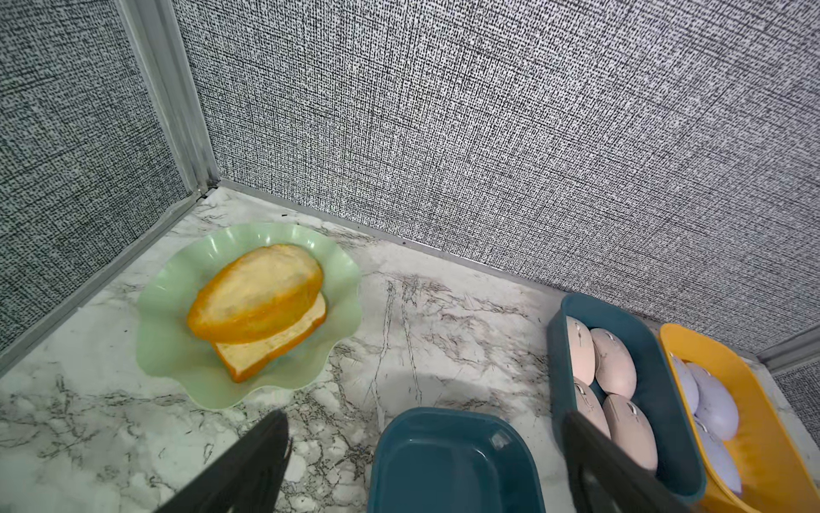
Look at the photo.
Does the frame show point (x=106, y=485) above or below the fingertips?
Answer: below
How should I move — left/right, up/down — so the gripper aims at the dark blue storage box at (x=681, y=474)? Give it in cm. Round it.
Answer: right: 30 cm, down: 26 cm
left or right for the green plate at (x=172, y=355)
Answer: left
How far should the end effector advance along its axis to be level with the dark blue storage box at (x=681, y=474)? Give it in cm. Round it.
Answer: 13 cm
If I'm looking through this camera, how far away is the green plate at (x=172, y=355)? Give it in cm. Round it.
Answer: 28 cm
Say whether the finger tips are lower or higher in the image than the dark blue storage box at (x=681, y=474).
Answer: higher
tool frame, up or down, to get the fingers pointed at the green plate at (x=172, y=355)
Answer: down
